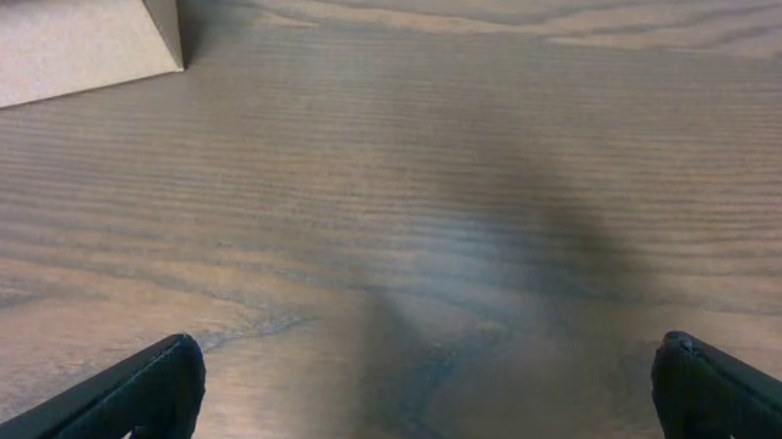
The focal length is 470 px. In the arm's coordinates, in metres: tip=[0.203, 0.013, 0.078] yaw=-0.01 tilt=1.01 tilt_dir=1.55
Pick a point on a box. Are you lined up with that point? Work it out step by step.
Box: at (72, 2)
Going straight down, the gripper lands at: (417, 430)
Gap right in the image ≈ -0.163 m
Gap up in the image ≈ 0.168 m
Image right, in the arm's axes = (cos(yaw), sin(yaw)) = (cos(-0.01), sin(-0.01)) = (1.000, -0.010)
Image up, in the arm's axes = (-sin(yaw), cos(yaw)) = (0.010, 1.000)
Move = gap right * image right + gap up * image up = -0.163 * (1.000, -0.010) + 0.168 * (0.010, 1.000) = (-0.161, 0.170) m
Goal = tip + move = (0.203, 0.013) + (-0.161, 0.170) = (0.042, 0.183) m
Length of the move = sqrt((-0.161)^2 + 0.170^2) = 0.234 m
Lined up (within 0.02 m)? 0.234 >= 0.02, so no
